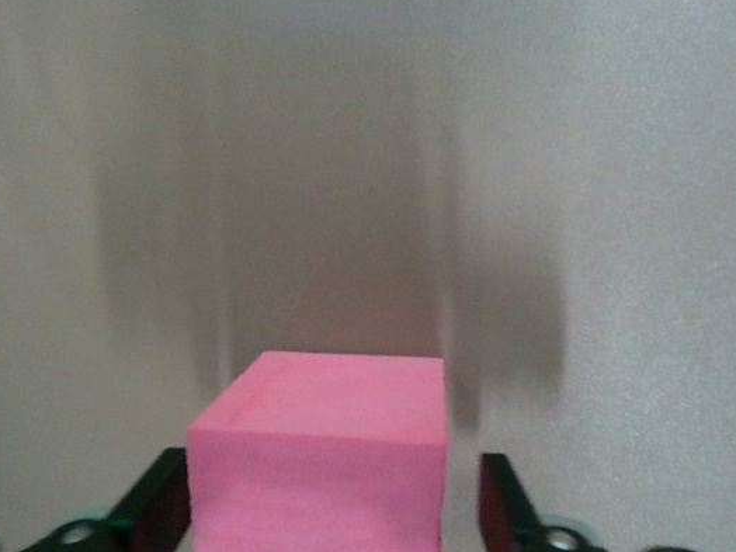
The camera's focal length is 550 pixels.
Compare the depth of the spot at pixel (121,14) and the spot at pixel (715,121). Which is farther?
the spot at pixel (121,14)
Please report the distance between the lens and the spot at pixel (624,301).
15.5 centimetres
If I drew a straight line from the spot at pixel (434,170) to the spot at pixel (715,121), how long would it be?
7.6 centimetres
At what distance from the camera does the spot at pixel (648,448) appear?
15.9 centimetres
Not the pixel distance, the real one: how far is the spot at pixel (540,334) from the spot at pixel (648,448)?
4.6 centimetres
